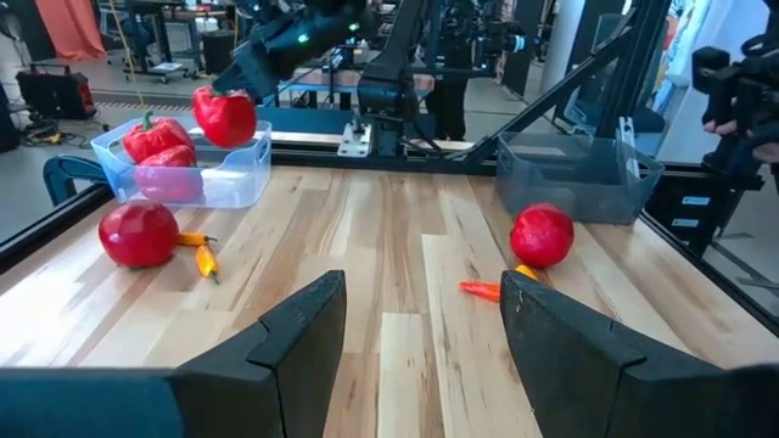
Input: If someone blew on the glossy round red tomato seen at (139, 226) from the side facing the middle of the photo, which way would it drift in the image, left or right?
Output: Left
Input: In the camera image, which side of the glossy round red tomato seen at (139, 226), left or right, is the one nearer the gripper?
Output: Right
Input: If the small red pepper seen at (225, 116) were knocked straight sideways toward the closer of the photo's left and right edges, which edge would it head for, left or right?
Output: Left
